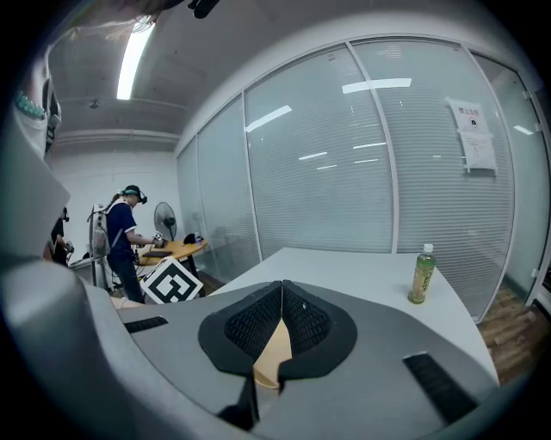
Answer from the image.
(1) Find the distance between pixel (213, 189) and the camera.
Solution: The depth of pixel (213, 189) is 58.7 inches.
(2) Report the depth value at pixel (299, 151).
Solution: Pixel (299, 151) lies at roughly 34.3 inches from the camera.
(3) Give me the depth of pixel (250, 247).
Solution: The camera is separated from pixel (250, 247) by 51.0 inches.
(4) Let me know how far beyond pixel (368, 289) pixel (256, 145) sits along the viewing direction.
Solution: Taking pixel (368, 289) as the reference, pixel (256, 145) is farther away by 24.6 inches.
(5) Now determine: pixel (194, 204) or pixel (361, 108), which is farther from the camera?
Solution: Between pixel (194, 204) and pixel (361, 108), the greater distance from the camera belongs to pixel (194, 204).
